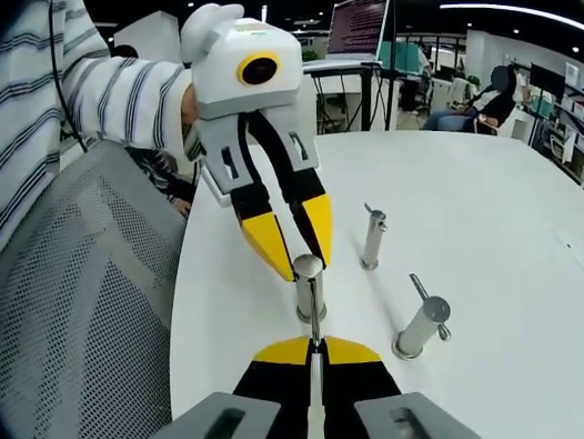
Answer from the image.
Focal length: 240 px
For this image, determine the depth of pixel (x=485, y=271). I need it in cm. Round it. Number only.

19

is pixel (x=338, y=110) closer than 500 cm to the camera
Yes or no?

Yes

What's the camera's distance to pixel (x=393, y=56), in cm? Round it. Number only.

131

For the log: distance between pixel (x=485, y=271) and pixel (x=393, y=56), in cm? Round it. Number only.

177

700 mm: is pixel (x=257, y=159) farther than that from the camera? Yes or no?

No

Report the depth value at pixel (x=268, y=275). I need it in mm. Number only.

228

